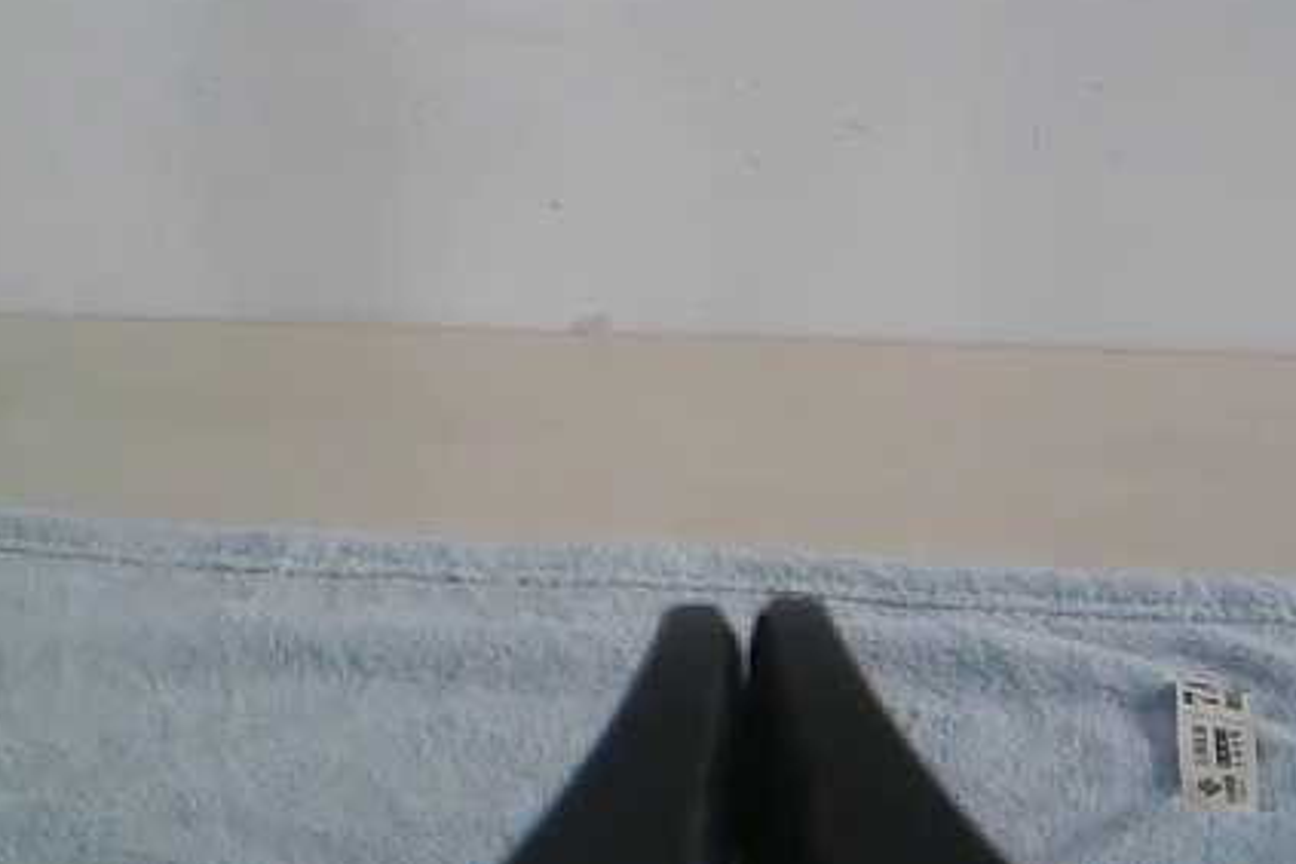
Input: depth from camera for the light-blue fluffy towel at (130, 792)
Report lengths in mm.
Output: ~425 millimetres
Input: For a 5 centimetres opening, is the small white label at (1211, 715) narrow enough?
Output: Yep
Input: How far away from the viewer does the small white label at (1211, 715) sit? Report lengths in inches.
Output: ~17.0 inches
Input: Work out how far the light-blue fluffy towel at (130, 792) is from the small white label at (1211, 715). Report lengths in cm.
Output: ~30.5 centimetres
